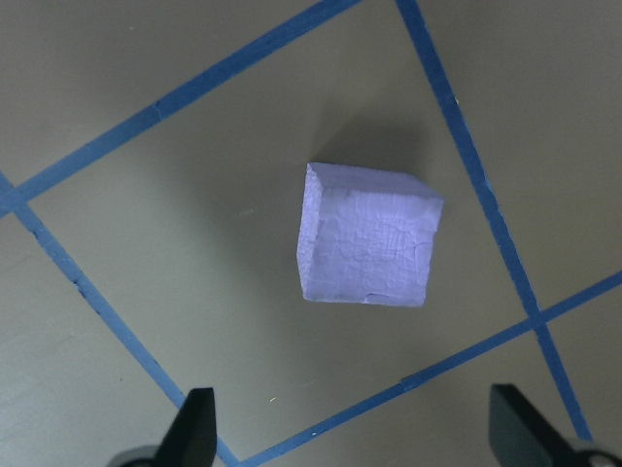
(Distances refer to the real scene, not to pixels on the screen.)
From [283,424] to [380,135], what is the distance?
213 millimetres

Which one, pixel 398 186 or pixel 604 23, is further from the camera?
pixel 604 23

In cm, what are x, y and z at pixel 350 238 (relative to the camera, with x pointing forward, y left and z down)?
(21.2, -1.6, 0.4)

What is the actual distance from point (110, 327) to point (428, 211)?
210 millimetres

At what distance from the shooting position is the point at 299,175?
0.263 metres

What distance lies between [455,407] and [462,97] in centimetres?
21.9

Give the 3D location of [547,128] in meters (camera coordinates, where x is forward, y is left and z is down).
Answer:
(0.266, -0.137, -0.060)

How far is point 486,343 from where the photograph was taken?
313mm

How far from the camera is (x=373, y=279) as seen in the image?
0.219m

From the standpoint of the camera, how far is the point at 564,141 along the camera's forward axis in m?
0.270

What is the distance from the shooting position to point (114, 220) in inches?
10.35

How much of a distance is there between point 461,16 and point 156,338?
0.264 metres

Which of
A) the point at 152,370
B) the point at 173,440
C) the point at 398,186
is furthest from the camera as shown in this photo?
the point at 152,370

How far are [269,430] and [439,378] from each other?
0.418 feet

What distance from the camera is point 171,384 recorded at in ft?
0.996

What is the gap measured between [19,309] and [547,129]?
0.339 metres

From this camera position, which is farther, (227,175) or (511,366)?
(511,366)

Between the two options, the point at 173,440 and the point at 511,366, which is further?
the point at 511,366

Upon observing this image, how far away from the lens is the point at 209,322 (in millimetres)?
290

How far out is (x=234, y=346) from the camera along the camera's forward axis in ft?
0.978

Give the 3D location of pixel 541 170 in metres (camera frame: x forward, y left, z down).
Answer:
(0.275, -0.138, -0.037)

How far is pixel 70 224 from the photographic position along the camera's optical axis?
262 millimetres

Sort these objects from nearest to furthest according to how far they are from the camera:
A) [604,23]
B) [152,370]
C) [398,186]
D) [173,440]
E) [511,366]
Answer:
1. [173,440]
2. [398,186]
3. [604,23]
4. [152,370]
5. [511,366]
